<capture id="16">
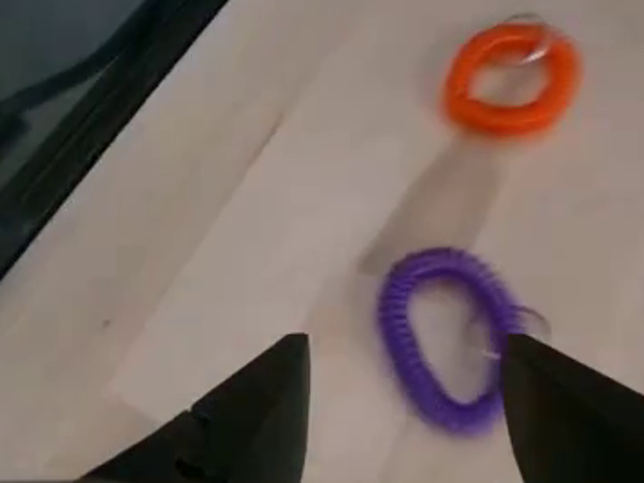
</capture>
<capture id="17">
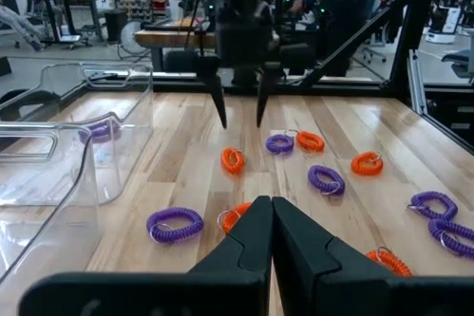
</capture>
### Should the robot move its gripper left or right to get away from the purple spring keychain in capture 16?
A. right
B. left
B

